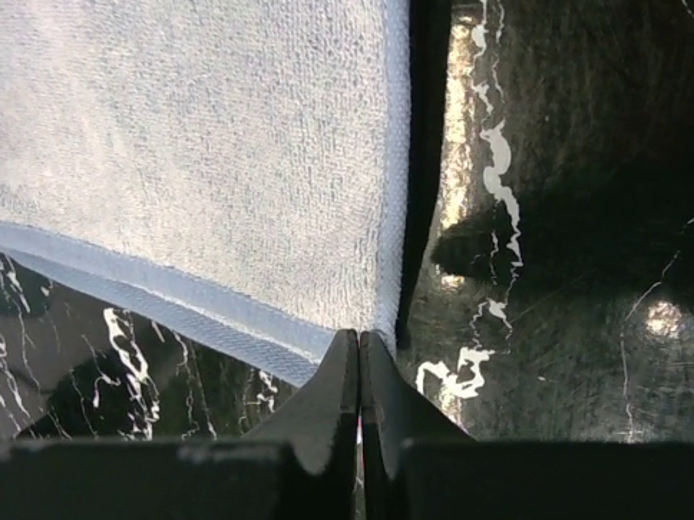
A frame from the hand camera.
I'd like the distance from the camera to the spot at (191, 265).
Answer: About 21.1cm
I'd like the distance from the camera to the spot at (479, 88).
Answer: About 13.2cm
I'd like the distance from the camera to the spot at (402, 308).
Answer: About 17.4cm
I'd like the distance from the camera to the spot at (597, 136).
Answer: About 12.2cm
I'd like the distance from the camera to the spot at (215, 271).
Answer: About 20.6cm
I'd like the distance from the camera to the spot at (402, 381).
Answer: About 10.5cm
